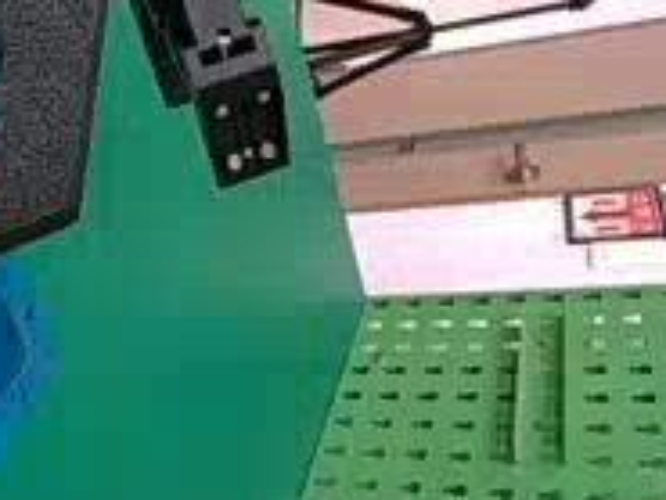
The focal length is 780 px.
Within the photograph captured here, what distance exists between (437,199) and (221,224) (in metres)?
0.97

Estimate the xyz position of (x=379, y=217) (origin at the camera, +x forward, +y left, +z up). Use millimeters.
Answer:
(1666, -94, 69)

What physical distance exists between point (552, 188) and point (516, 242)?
20.5cm

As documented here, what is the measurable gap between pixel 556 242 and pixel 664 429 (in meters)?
0.59

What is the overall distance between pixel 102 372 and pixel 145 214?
0.14m

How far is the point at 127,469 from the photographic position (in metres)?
0.58

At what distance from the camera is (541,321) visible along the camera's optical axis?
3.593 ft

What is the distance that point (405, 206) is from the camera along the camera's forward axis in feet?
5.48

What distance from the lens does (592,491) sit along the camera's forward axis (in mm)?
838

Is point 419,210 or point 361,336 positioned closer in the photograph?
point 361,336

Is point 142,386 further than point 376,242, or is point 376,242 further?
point 376,242

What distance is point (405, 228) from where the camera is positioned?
1.60 meters

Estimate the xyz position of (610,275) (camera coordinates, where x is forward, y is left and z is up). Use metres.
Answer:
(1.328, -0.451, -0.041)

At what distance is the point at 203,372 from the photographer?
2.330ft

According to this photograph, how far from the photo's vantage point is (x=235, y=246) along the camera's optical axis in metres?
0.79

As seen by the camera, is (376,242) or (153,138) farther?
(376,242)

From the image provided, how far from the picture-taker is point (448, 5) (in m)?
2.53
